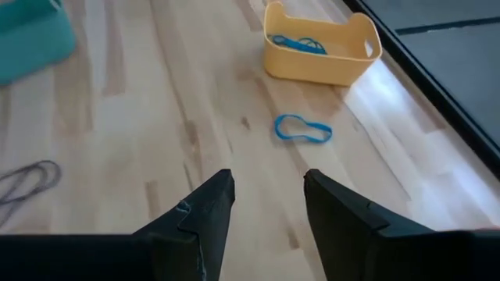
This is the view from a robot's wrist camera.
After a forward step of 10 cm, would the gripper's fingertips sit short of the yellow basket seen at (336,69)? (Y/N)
Y

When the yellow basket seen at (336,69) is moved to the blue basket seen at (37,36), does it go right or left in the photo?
left

